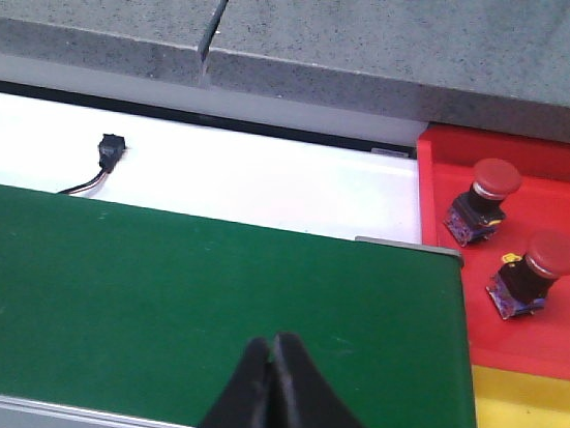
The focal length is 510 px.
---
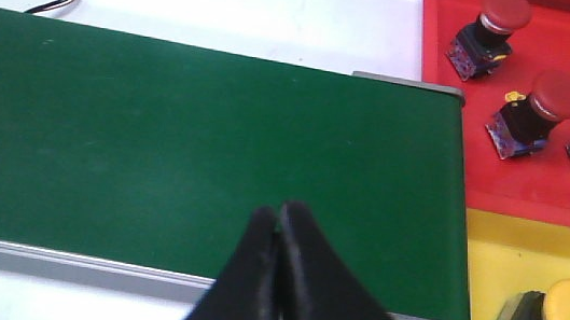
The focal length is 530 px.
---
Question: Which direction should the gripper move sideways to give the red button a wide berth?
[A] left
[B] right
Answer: A

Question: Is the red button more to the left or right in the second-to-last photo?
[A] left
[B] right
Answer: B

